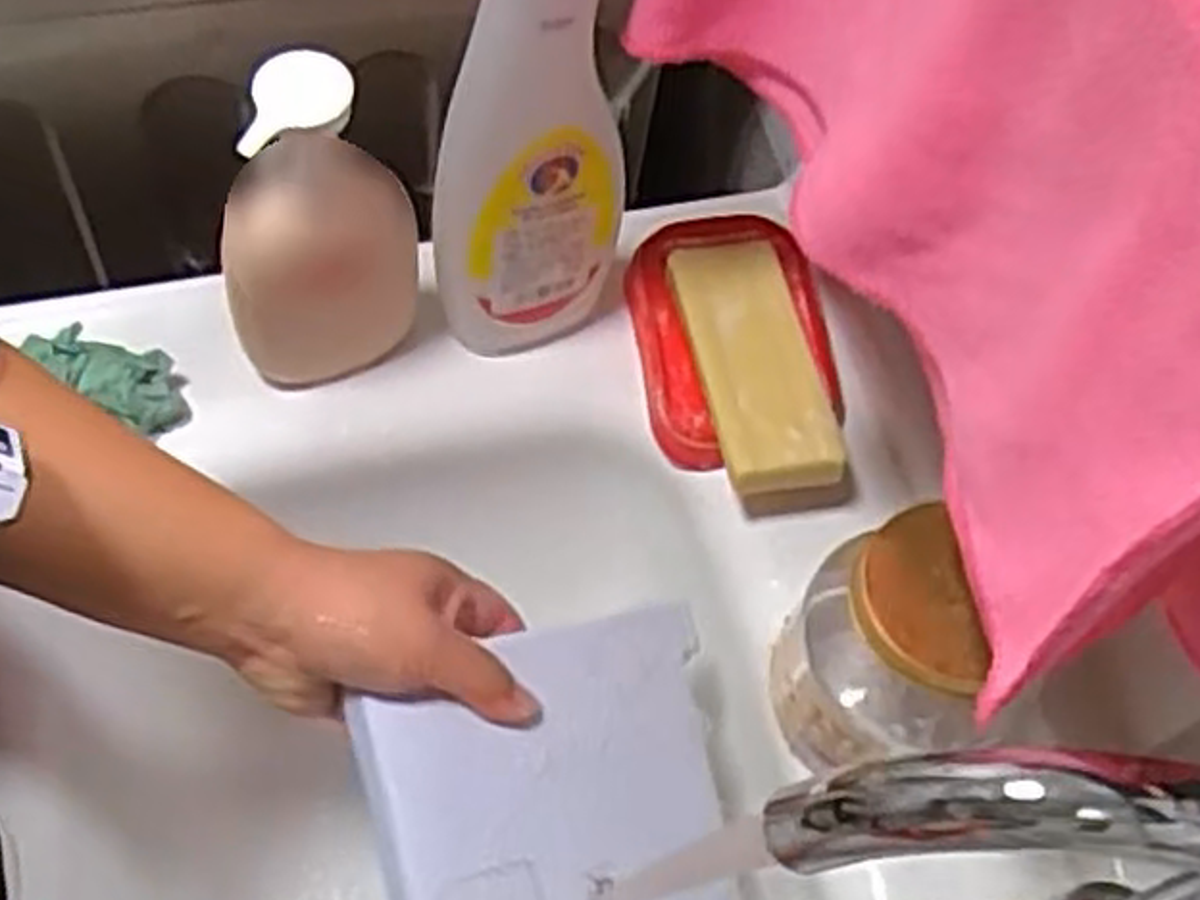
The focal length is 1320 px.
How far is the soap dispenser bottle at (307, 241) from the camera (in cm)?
56.3
